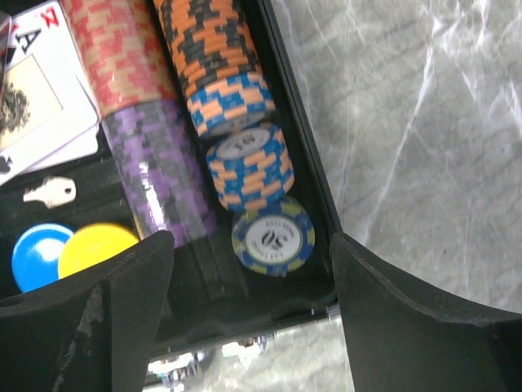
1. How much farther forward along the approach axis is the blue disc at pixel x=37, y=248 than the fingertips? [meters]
Estimated 0.024 m.
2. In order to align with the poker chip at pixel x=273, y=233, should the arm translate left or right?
Right, that's it.
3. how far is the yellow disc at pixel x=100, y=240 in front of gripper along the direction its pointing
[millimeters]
About 22 mm along the axis.
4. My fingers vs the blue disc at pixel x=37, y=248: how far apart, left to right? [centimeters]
12.5 cm left or so.
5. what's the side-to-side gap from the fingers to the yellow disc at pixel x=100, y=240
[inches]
Probably 3.3 in left.
